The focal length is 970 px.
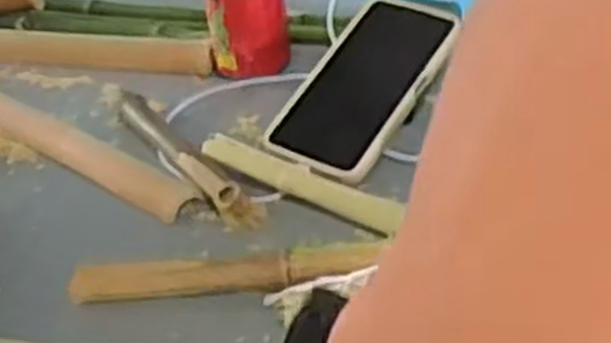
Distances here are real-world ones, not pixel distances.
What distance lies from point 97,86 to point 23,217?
194mm

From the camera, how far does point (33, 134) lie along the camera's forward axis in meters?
0.747

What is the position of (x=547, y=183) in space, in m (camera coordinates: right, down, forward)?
(0.034, 0.002, 0.137)

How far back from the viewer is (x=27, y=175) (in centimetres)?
70.4

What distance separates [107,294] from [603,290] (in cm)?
49.1

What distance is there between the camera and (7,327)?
1.962 ft

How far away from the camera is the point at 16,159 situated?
0.728m

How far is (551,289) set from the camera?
0.446ft

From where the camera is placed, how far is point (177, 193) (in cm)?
65.3

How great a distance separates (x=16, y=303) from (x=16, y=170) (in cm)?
14.1

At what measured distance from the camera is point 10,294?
23.62 inches

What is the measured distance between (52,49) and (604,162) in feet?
2.616

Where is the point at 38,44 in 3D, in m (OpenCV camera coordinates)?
(-0.244, -0.117, 0.875)

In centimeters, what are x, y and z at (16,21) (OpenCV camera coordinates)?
(-27.3, -14.2, 90.3)

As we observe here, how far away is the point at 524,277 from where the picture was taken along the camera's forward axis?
13.8 centimetres

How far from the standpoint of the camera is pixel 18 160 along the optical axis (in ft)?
2.384

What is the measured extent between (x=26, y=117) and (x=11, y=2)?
0.201 meters
